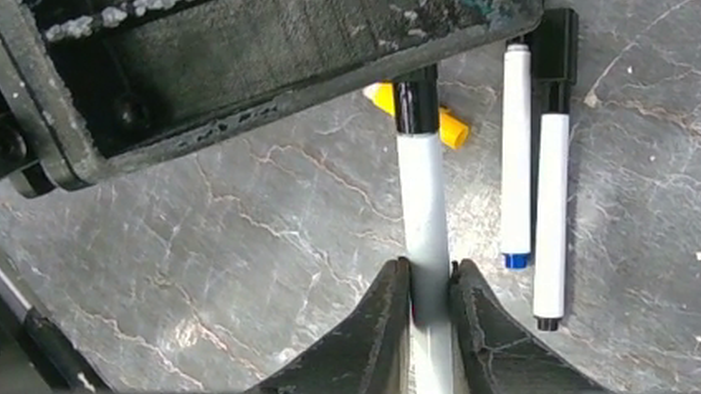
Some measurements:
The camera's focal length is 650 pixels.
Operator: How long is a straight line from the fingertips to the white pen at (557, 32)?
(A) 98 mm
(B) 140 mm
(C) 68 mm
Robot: (A) 98 mm
